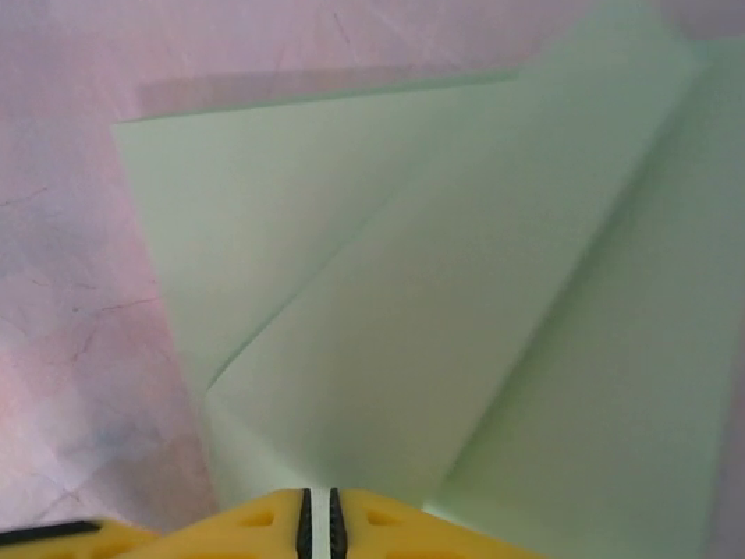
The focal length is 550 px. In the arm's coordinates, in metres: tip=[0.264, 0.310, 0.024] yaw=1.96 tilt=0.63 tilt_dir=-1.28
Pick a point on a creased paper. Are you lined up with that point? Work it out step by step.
Creased paper: pixel (457, 294)
Where the gripper would land if it went straight down: (363, 471)
Error right in the picture ≈ 0.016 m
Error up in the picture ≈ 0.039 m
Picture right, in the arm's axes = (cos(yaw), sin(yaw)) = (cos(1.96), sin(1.96)) = (-0.379, 0.925)
Picture up, in the arm's axes = (-sin(yaw), cos(yaw)) = (-0.925, -0.379)
Move = error right × picture right + error up × picture up = 0.016 × (-0.379, 0.925) + 0.039 × (-0.925, -0.379) = (-0.042, 0.000) m
New position = tip + move = (0.264, 0.310) + (-0.042, 0.000) = (0.222, 0.310) m
Length of the move = √((-0.042)² + 0.000²) = 0.042 m
Lined up (within 0.02 m)? 0.042 ≥ 0.02, so no
